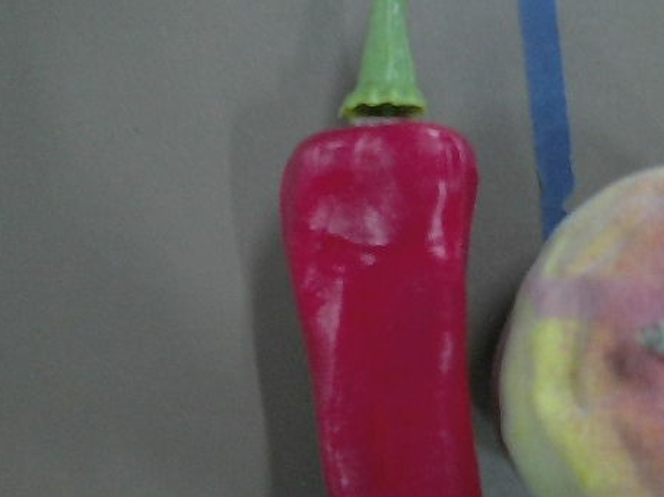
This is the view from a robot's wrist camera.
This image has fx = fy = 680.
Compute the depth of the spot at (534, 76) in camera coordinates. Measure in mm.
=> 169 mm.
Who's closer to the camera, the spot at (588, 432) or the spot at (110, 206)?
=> The spot at (588, 432).
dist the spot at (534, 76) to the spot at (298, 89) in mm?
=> 59 mm.
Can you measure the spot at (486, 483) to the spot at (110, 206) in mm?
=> 116 mm.
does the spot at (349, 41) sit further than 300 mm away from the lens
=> No.
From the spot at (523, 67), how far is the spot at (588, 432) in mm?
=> 96 mm.
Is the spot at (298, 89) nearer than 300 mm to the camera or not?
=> Yes.
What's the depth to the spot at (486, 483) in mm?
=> 169 mm.
